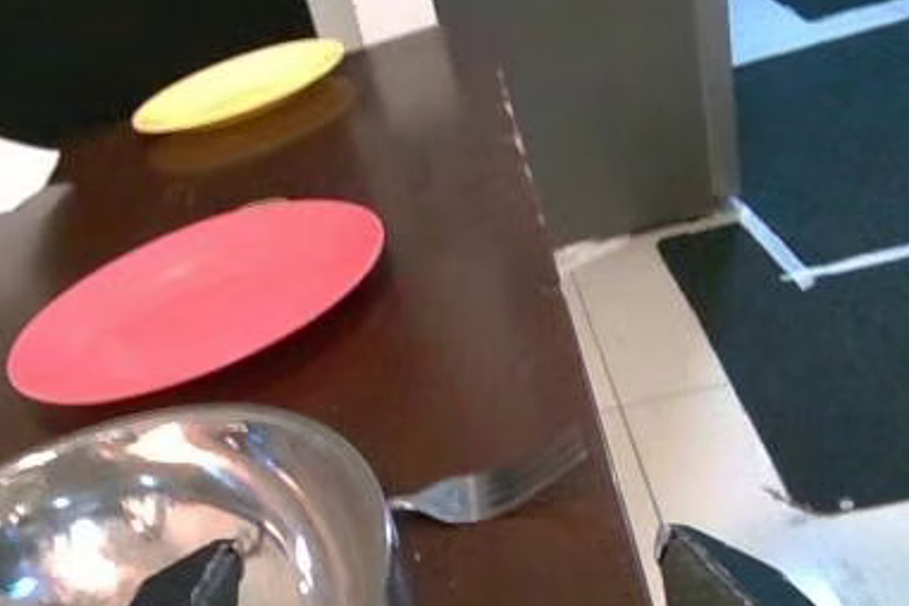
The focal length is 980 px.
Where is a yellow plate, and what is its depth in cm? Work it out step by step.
Pixel: (244, 84)
Edge pixels: (136, 128), (342, 45)
Size in pixels = √((342 − 136)² + (128 − 45)²) = 222 px
True size ≈ 20.6 cm
Distance from the camera = focal length × true size / size in pixels = 980 × 20.6 / 222 = 90.9 cm
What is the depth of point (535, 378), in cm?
37.0
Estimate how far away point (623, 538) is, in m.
0.283
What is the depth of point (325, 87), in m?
0.852
